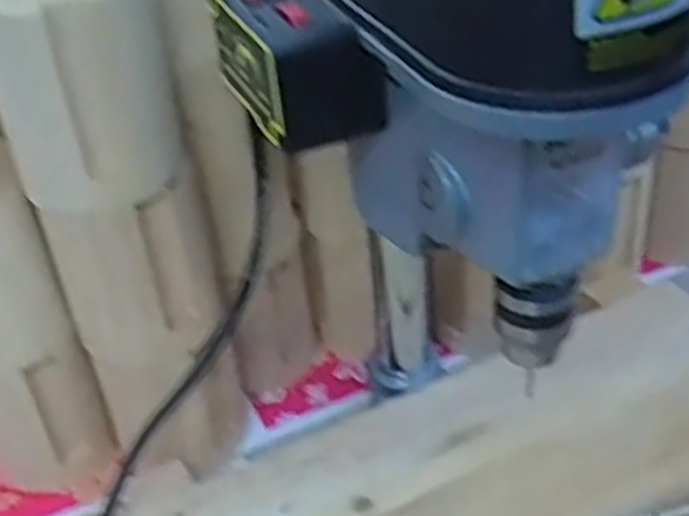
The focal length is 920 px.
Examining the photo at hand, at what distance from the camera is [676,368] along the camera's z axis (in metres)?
0.529

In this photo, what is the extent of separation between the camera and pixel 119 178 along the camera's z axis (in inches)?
16.27

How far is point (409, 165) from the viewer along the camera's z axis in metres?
0.347

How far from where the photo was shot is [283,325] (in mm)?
567

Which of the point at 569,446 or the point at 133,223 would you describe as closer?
the point at 133,223

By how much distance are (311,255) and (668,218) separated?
0.241 metres

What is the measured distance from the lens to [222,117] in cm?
45.1

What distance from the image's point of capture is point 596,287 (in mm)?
589

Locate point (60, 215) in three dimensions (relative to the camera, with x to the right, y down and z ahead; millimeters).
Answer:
(-134, -20, 429)

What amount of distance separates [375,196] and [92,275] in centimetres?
15.3

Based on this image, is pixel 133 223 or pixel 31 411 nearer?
pixel 133 223

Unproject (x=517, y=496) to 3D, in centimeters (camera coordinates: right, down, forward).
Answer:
(8.7, 12.1, 47.3)

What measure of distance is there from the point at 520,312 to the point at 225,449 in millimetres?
250

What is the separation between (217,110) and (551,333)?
7.71 inches

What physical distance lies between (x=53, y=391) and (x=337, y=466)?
16.1cm

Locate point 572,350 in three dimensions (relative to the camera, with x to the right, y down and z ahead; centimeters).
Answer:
(12.9, 5.2, 52.7)

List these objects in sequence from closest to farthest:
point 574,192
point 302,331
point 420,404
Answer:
point 574,192, point 420,404, point 302,331

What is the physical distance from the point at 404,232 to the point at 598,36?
0.144 metres

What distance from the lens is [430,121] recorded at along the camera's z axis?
324mm

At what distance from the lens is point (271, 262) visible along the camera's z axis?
531 mm

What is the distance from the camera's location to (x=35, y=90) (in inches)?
15.25

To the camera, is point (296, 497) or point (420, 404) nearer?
point (296, 497)

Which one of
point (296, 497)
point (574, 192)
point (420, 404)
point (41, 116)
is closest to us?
point (574, 192)
